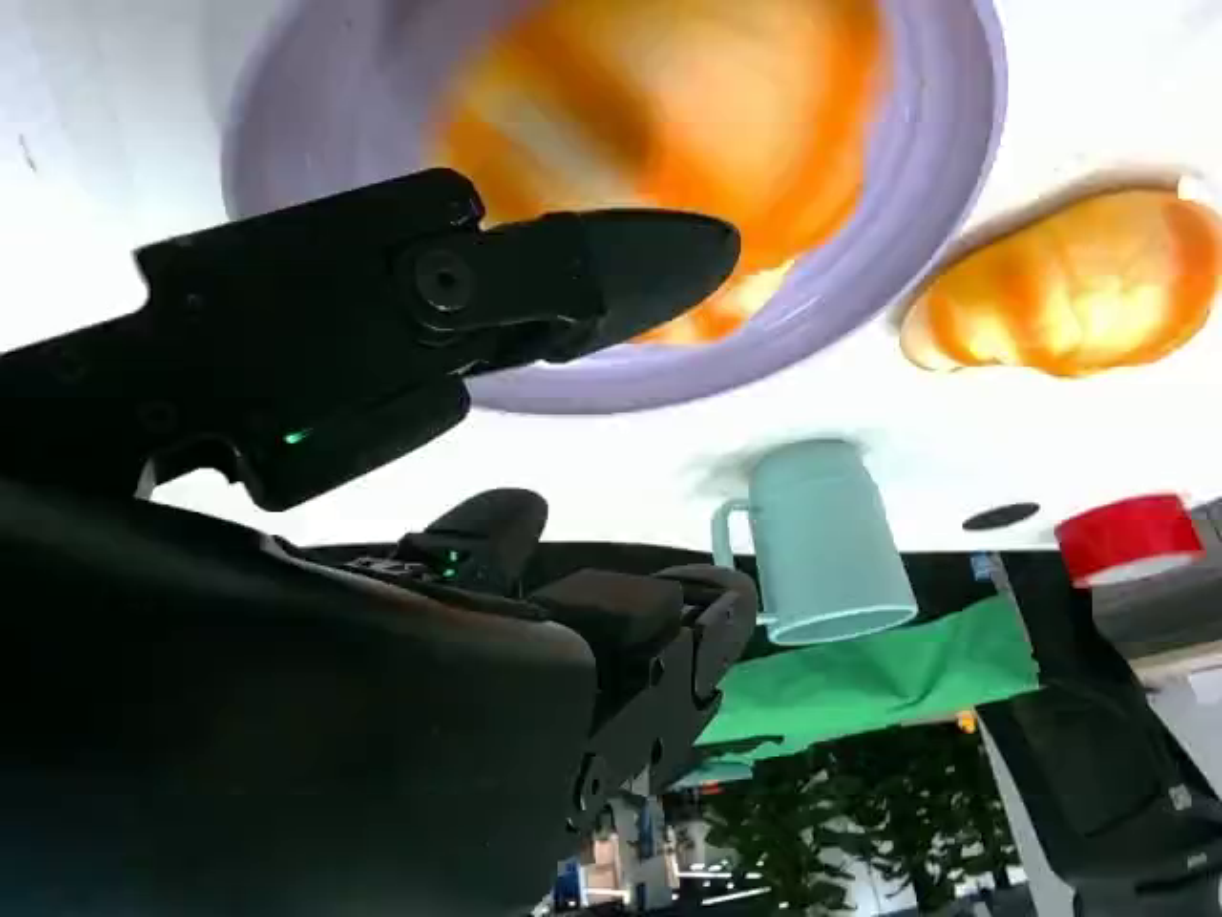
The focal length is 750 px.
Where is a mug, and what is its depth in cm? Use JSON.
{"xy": [833, 581], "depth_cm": 37.1}
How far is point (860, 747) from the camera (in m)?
4.150
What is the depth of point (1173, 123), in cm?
22.5
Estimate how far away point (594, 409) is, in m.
0.288
